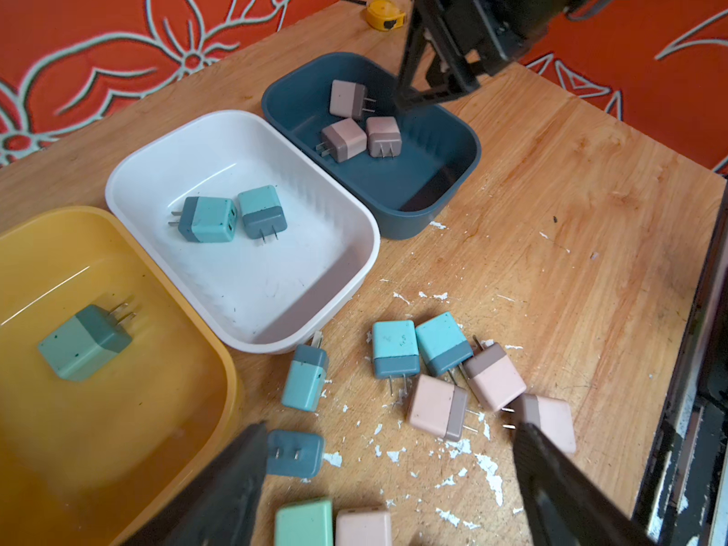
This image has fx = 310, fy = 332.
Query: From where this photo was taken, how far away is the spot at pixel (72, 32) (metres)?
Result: 0.369 m.
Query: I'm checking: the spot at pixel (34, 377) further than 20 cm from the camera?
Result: Yep.
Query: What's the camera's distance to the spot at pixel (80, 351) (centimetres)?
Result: 26.9 cm.
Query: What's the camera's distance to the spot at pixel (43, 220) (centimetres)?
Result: 27.9 cm.
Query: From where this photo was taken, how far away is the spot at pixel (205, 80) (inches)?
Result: 18.1 in.
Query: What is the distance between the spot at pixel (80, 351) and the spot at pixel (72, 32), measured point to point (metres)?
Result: 0.347 m.
